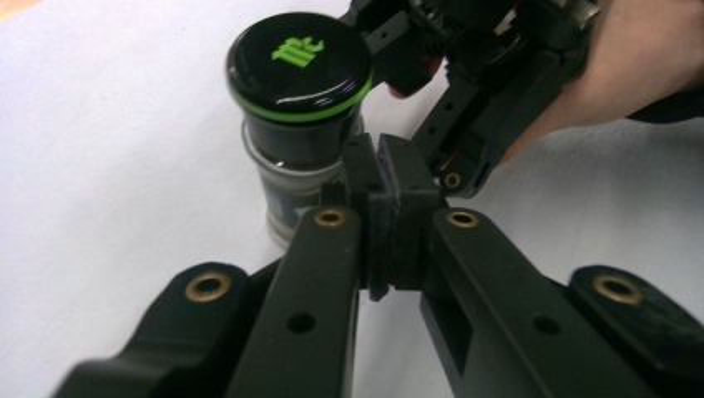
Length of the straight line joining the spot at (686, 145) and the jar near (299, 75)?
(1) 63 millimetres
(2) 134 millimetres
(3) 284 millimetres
3
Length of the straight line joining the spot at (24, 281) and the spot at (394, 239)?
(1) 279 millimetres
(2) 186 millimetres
2
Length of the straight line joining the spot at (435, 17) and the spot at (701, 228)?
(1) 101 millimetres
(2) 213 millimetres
2
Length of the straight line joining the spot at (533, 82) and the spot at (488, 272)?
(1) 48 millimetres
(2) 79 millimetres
2
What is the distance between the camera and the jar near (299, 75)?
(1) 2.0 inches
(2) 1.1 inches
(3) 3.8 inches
3
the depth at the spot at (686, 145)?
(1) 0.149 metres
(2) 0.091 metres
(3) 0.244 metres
3
